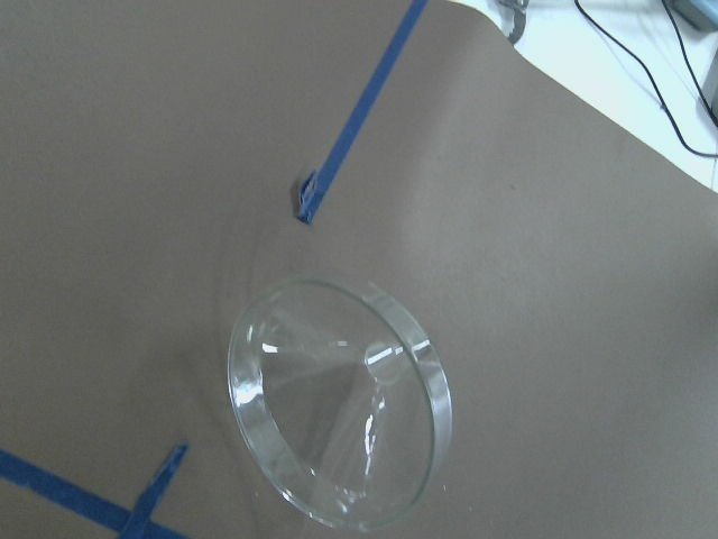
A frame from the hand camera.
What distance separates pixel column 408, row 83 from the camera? 0.371 m.
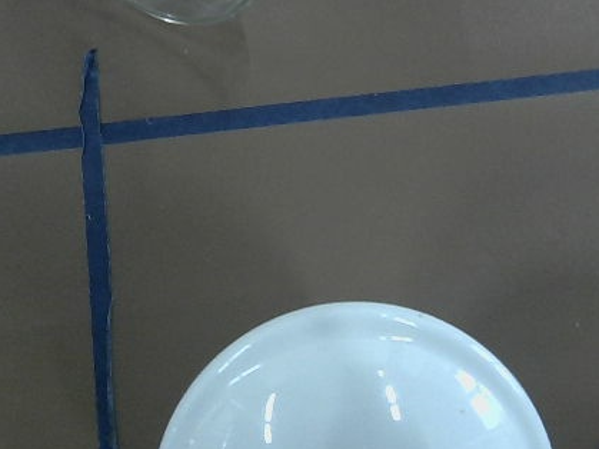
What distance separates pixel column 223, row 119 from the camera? 0.286 m.
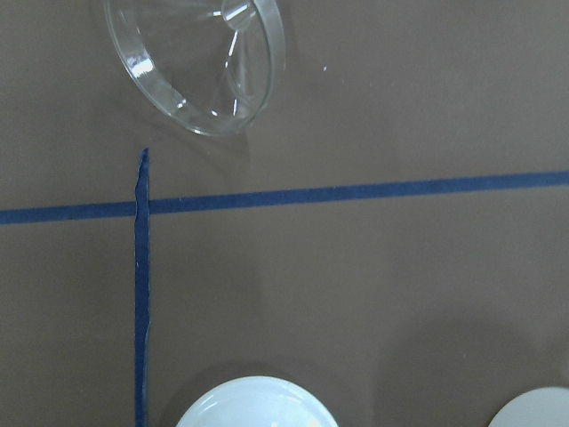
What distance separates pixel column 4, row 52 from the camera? 0.299 m.
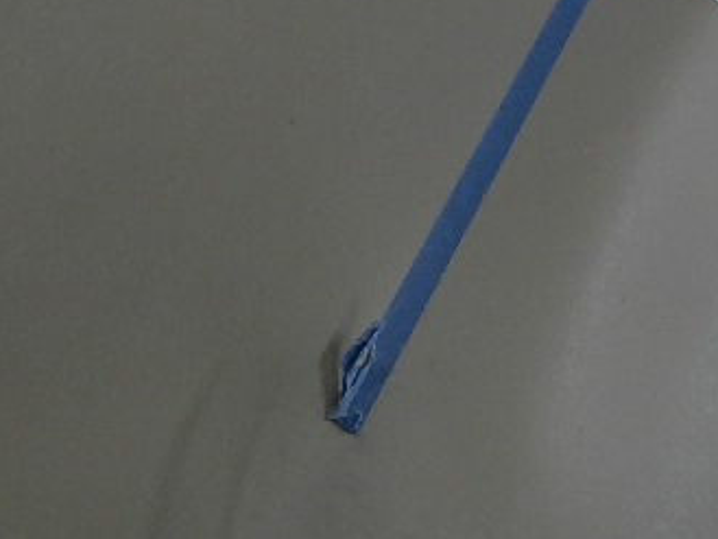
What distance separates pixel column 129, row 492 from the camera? 0.248 m.
